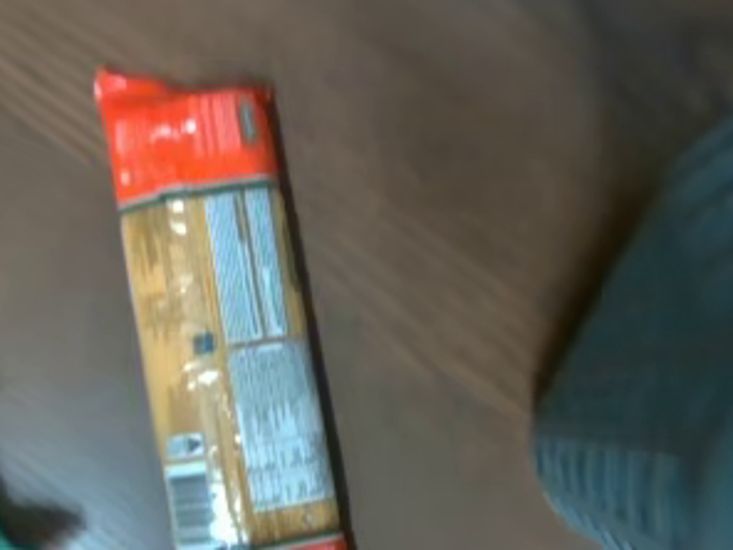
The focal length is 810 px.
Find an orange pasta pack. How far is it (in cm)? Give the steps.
Location: (216, 291)
Edges: (146, 375), (307, 347)
Size in the image = sqrt((307 - 146)^2 + (375 - 347)^2) = 163 px
True size ≈ 8.3 cm
Distance from the camera = focal length * true size / size in the image = 810 * 8.3 / 163 = 41.2 cm
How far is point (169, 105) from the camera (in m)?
0.409
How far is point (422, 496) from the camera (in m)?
0.437
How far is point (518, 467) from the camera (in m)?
0.441
